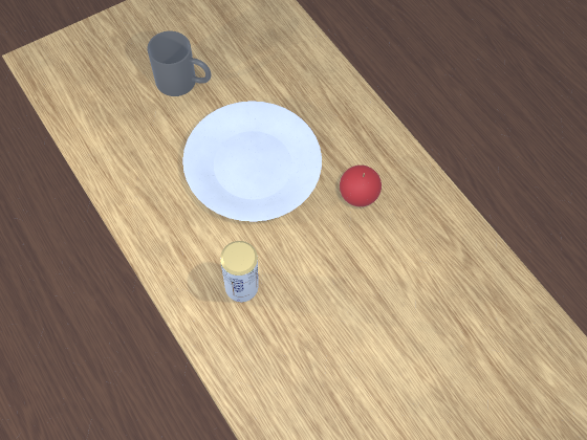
> Report the depth difference of the mug located at (175, 73) with respect to the can located at (240, 270).
A. 41.8 cm
B. 22.0 cm
B.
> Give the range difference of the spot at pixel (565, 36) relative to the plate located at (252, 160).
A. 29.5 cm
B. 119.9 cm
C. 14.6 cm
D. 59.5 cm
B.
> The spot at pixel (252, 212) — depth?
A. 190.5 cm
B. 58.6 cm
C. 105.7 cm
C.
> What distance separates the mug located at (175, 73) from the plate located at (252, 160)?
A. 11.0 cm
B. 20.2 cm
B.
> I'd like to know the distance between the can located at (240, 270) and the spot at pixel (263, 199).
A. 15.2 cm
B. 10.5 cm
C. 32.1 cm
D. 22.1 cm
D.
> How far is the spot at pixel (565, 36) from the spot at pixel (295, 200)?
A. 488.7 cm
B. 102.0 cm
C. 289.9 cm
D. 171.9 cm
D.
